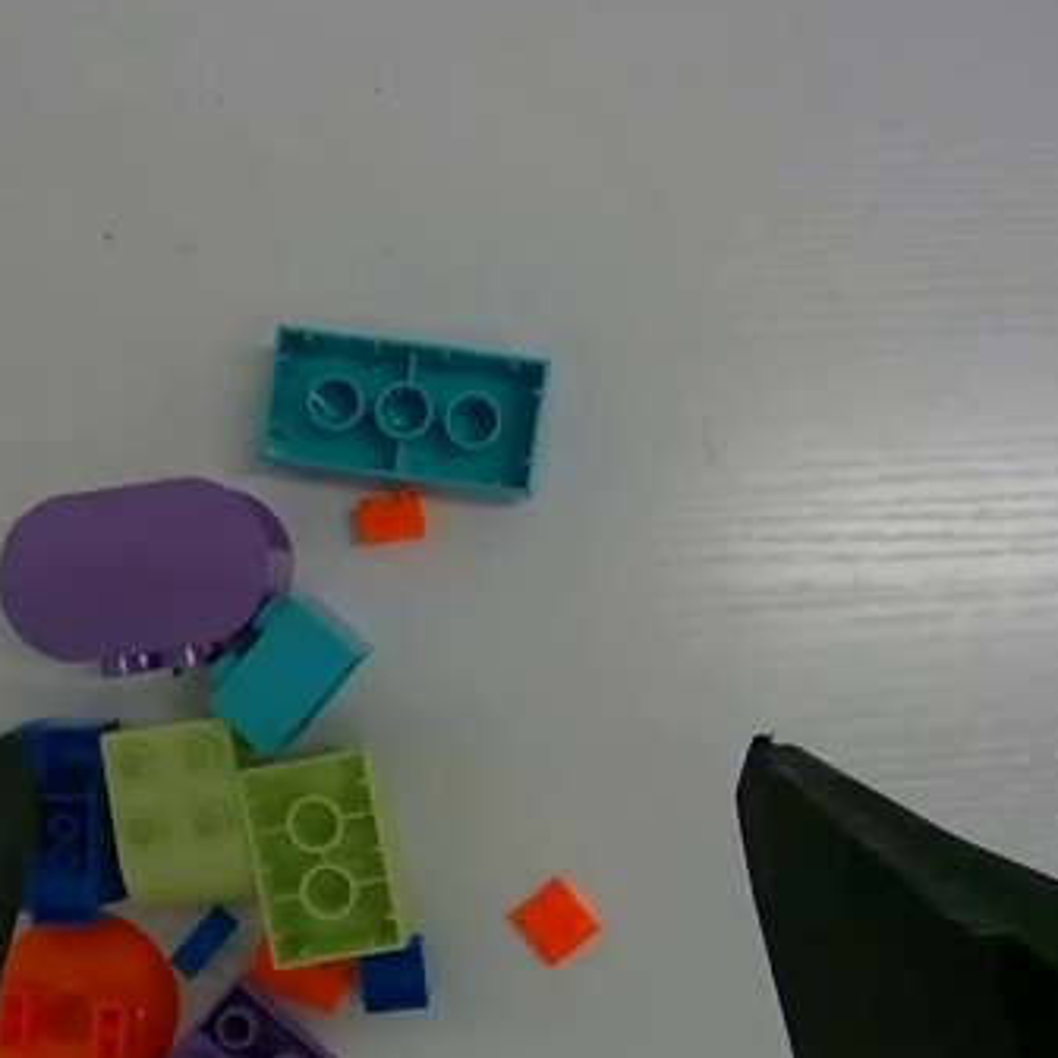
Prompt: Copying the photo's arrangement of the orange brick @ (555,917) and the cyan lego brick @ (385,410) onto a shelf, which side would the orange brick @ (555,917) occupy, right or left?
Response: right

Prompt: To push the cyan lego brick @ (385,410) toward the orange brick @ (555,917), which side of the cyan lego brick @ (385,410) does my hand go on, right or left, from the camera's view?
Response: left

